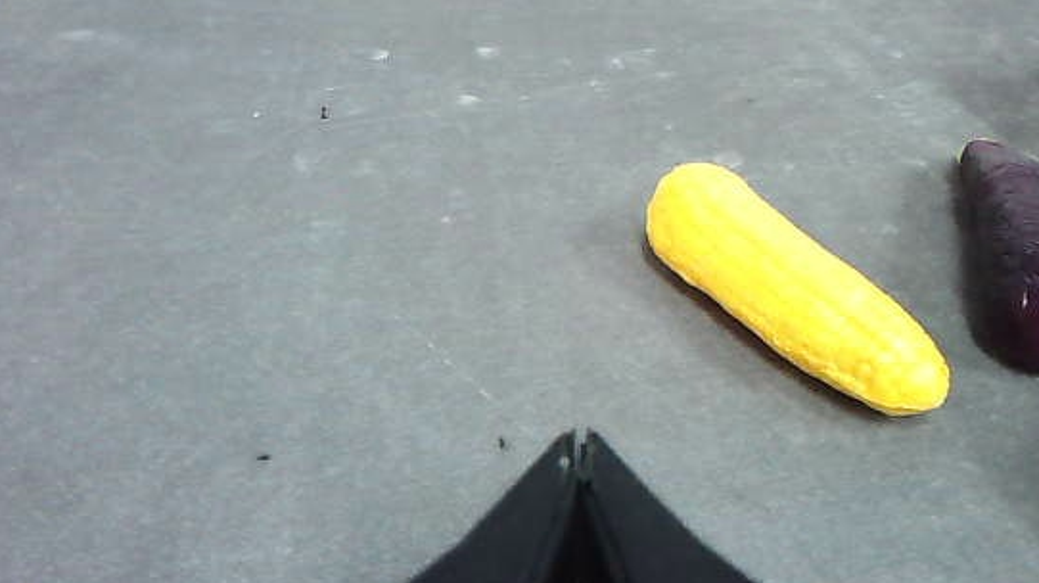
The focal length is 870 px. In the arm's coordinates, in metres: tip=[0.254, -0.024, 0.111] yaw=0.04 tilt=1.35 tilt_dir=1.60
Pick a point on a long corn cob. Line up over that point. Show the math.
Long corn cob: pixel (794, 286)
Spot straight below the gripper: below the picture
Error right in the picture ~ 0.076 m
Error up in the picture ~ 0.147 m
Picture right, in the arm's axes = (cos(yaw), sin(yaw)) = (cos(0.04), sin(0.04)) = (0.999, 0.040)
Picture up, in the arm's axes = (-sin(yaw), cos(yaw)) = (-0.040, 0.999)
Move = error right * picture right + error up * picture up = 0.076 * (0.999, 0.040) + 0.147 * (-0.040, 0.999) = (0.070, 0.150) m
Target = tip + move = (0.254, -0.024) + (0.070, 0.150) = (0.324, 0.126) m
Length of the move = sqrt(0.070**2 + 0.150**2) = 0.166 m
Lined up before the move (within 0.02 m)? 0.166 >= 0.02, so no
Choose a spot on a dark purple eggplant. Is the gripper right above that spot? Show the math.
Dark purple eggplant: pixel (1036, 252)
Spot straight below the gripper: below the picture
Error right in the picture ~ 0.167 m
Error up in the picture ~ 0.171 m
Picture right, in the arm's axes = (cos(yaw), sin(yaw)) = (cos(0.04), sin(0.04)) = (0.999, 0.040)
Picture up, in the arm's axes = (-sin(yaw), cos(yaw)) = (-0.040, 0.999)
Move = error right * picture right + error up * picture up = 0.167 * (0.999, 0.040) + 0.171 * (-0.040, 0.999) = (0.160, 0.178) m
Target = tip + move = (0.254, -0.024) + (0.160, 0.178) = (0.414, 0.154) m
Length of the move = sqrt(0.160**2 + 0.178**2) = 0.239 m
Lined up (within 0.02 m)? 0.239 >= 0.02, so no
